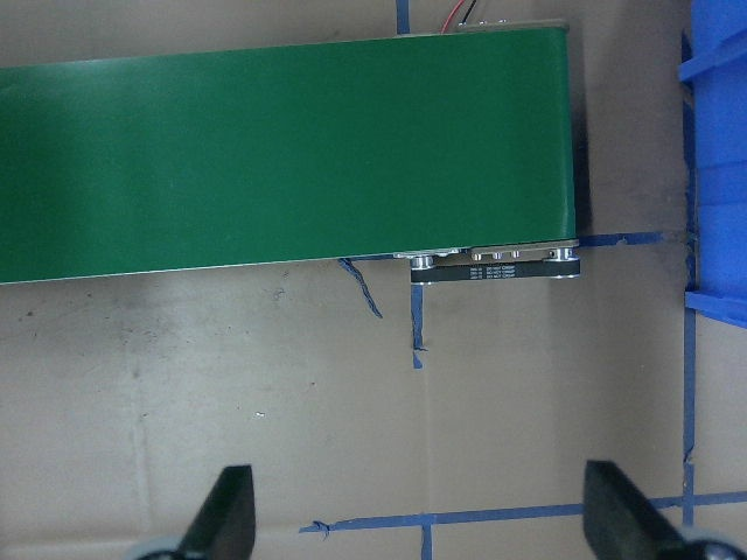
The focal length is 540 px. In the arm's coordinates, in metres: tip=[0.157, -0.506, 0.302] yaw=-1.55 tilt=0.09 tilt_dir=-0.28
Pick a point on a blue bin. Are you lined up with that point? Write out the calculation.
Blue bin: at (714, 70)
Going straight down, the gripper lands at: (382, 338)
Offset right in the picture ≈ 0.259 m
Offset up in the picture ≈ 0.207 m
Picture right, in the arm's axes = (cos(yaw), sin(yaw)) = (cos(-1.55), sin(-1.55)) = (0.021, -1.000)
Picture up, in the arm's axes = (-sin(yaw), cos(yaw)) = (1.000, 0.021)
Move = offset right × picture right + offset up × picture up = 0.259 × (0.021, -1.000) + 0.207 × (1.000, 0.021) = (0.212, -0.255) m
New position = tip + move = (0.157, -0.506) + (0.212, -0.255) = (0.369, -0.761) m
Length of the move = √(0.212² + (-0.255)²) = 0.332 m
Lined up (within 0.02 m)? 0.332 ≥ 0.02, so no
